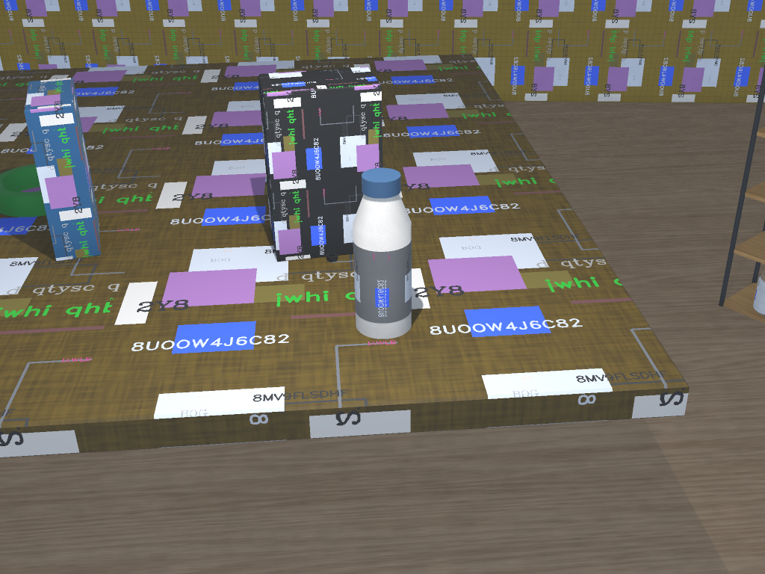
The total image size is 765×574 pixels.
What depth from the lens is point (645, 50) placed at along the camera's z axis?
396.6 centimetres

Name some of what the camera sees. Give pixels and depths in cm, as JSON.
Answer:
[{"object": "box", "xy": [63, 167], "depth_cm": 81.8}]

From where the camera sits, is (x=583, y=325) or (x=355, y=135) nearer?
(x=583, y=325)

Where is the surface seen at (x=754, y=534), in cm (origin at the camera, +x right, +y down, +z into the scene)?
(71.0, 47.3, 170.9)

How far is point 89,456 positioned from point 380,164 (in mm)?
1375

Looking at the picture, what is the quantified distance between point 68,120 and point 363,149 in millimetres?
265

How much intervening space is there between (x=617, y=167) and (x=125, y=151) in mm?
2576

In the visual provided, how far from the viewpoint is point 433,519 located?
1.760 metres

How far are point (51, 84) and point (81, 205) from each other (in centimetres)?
12.2

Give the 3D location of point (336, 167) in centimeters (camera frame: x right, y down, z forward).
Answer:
(-4.2, -10.9, 81.6)

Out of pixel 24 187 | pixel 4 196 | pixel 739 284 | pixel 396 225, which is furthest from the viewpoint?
pixel 739 284

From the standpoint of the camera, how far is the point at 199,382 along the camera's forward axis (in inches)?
26.66

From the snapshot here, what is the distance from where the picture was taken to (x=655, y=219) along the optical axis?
116.90 inches

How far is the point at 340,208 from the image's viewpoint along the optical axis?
0.836 m

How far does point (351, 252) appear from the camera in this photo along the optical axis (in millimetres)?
861

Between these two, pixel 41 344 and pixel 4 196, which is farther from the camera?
pixel 4 196

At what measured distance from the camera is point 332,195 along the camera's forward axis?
0.828 m

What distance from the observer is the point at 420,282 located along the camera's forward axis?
0.809 meters
